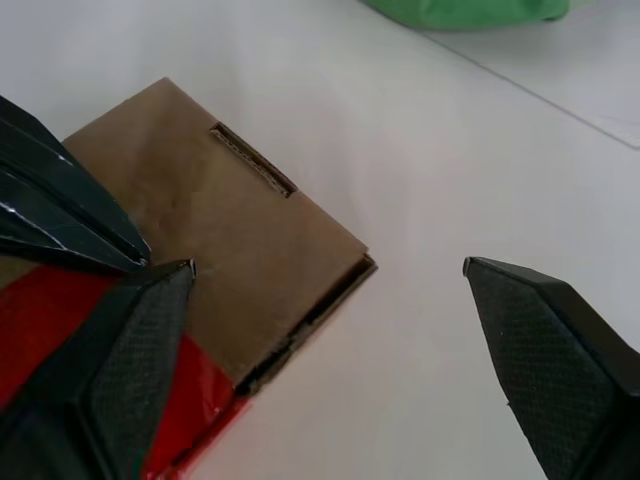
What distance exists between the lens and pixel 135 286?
75 mm

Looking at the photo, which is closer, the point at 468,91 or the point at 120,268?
the point at 120,268

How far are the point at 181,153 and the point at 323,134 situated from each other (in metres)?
0.091

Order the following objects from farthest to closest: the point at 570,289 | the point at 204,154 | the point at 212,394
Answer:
the point at 204,154
the point at 212,394
the point at 570,289

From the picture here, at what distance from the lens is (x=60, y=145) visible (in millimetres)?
98

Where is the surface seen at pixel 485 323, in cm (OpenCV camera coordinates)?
(4.1, 2.0, 9.3)

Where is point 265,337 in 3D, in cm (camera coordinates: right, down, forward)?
(-1.2, 2.5, 9.8)

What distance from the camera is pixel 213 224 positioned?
110mm

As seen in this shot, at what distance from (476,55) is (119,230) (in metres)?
0.221

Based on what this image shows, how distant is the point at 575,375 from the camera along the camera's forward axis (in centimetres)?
6.1

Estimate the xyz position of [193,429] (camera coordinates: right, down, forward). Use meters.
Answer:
(-0.028, 0.045, 0.091)

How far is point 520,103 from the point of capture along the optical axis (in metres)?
0.214

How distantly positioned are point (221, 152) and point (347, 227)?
68 mm

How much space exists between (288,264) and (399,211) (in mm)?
85

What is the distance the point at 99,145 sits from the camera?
12.0cm

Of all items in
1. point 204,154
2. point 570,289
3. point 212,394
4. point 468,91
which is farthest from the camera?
point 468,91

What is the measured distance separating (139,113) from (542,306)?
0.124 metres

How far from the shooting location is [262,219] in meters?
0.111

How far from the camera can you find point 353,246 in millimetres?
108

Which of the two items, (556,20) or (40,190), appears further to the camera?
(556,20)

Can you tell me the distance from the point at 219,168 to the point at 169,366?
60 mm

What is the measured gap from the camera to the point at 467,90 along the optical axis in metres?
0.215

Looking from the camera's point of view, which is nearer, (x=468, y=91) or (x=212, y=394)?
(x=212, y=394)
